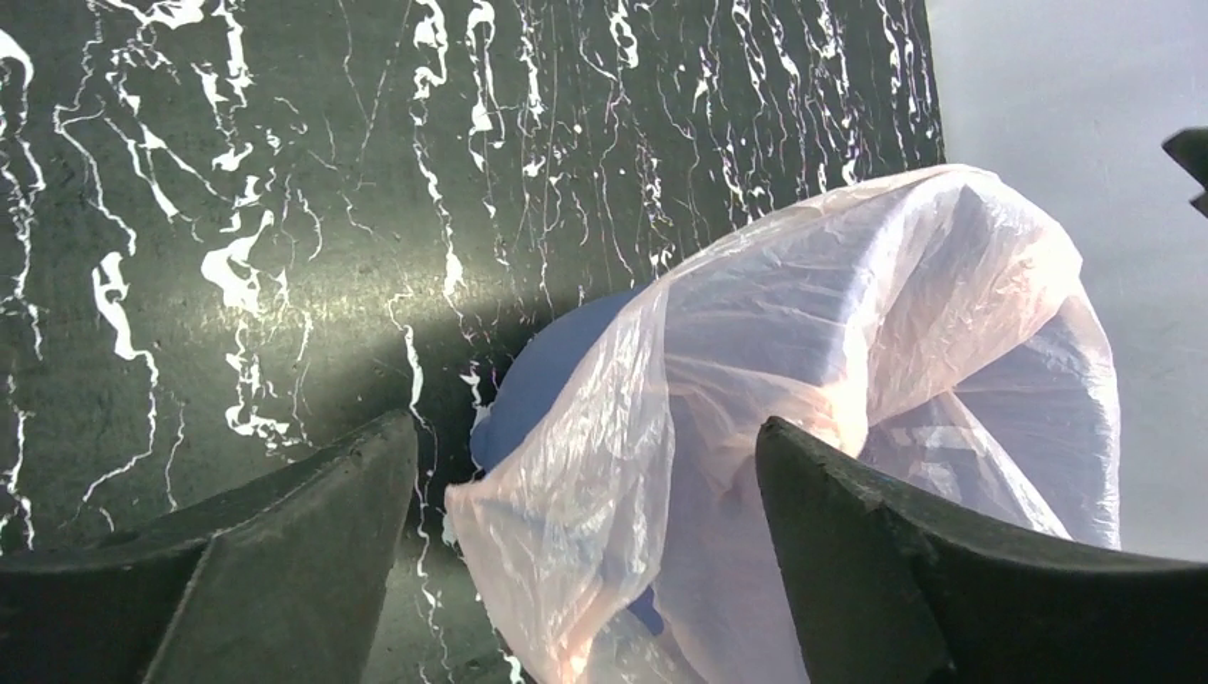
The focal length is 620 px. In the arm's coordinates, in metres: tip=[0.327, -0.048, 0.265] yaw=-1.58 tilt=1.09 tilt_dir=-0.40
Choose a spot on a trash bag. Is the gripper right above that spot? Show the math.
Trash bag: pixel (841, 352)
Spot straight below the gripper: (327, 409)
Gap right in the picture ~ 0.065 m
Gap up in the picture ~ 0.018 m
Picture right, in the arm's axes = (cos(yaw), sin(yaw)) = (cos(-1.58), sin(-1.58)) = (-0.009, -1.000)
Picture up, in the arm's axes = (-sin(yaw), cos(yaw)) = (1.000, -0.009)
Move = gap right * picture right + gap up * picture up = 0.065 * (-0.009, -1.000) + 0.018 * (1.000, -0.009) = (0.017, -0.065) m
Target = tip + move = (0.327, -0.048) + (0.017, -0.065) = (0.344, -0.113) m
Length of the move = sqrt(0.017**2 + (-0.065)**2) = 0.067 m
Lined up (within 0.02 m)? 0.067 >= 0.02, so no
